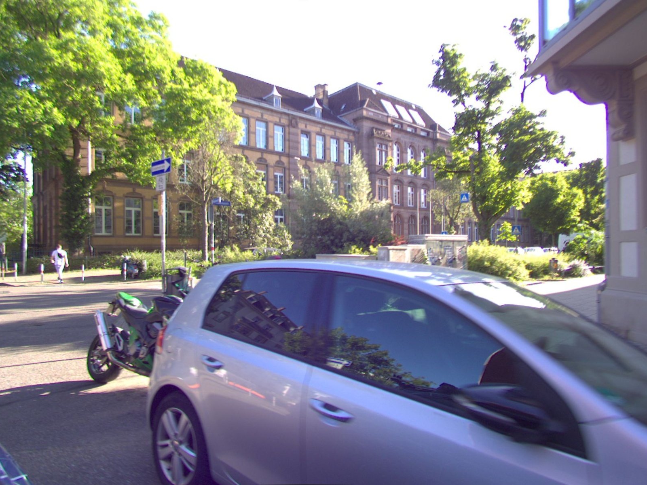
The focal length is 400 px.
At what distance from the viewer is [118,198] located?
31084 millimetres

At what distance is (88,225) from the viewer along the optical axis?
25.8 metres

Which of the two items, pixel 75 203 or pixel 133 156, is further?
pixel 75 203

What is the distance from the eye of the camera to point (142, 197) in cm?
3225

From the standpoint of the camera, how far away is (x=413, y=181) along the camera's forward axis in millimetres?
56506

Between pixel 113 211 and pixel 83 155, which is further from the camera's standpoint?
pixel 113 211

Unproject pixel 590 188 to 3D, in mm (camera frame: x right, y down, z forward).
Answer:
(23578, -4614, 36709)

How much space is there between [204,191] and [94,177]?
7847 mm

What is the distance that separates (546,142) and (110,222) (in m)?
35.7

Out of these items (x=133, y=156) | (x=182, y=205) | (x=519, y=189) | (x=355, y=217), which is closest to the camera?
(x=355, y=217)

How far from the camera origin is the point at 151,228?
32684mm

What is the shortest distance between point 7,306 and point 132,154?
15.8 m

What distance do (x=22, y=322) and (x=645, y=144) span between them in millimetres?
11293

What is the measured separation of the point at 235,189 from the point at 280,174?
1216 cm

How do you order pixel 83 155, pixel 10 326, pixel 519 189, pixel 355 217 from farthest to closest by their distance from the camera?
pixel 83 155 → pixel 519 189 → pixel 355 217 → pixel 10 326

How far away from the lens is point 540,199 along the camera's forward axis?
1175 inches

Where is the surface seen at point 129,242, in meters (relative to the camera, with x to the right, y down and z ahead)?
(-15.50, -0.01, 31.50)

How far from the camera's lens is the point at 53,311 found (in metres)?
9.37

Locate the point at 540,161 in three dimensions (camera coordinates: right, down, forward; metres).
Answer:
(8.83, -3.22, 16.85)

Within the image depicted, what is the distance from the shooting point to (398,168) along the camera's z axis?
24541mm

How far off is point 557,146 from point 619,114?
1197cm

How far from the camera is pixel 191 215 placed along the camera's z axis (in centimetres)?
3534
